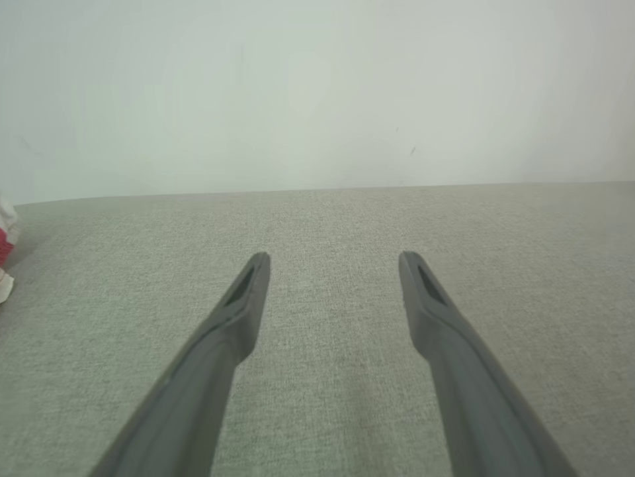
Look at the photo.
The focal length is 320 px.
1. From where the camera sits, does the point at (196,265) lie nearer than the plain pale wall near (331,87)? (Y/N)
Y
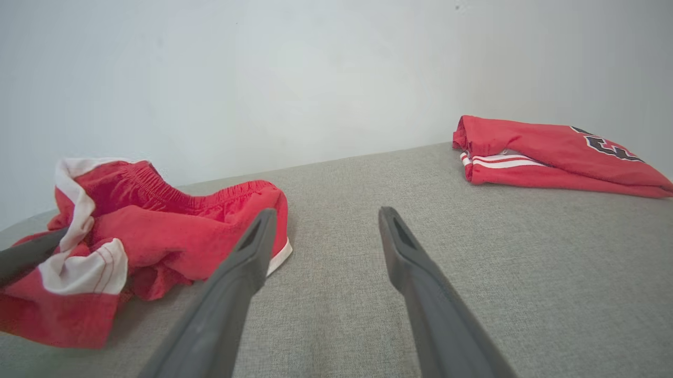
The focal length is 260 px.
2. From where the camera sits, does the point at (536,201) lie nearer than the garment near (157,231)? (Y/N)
N
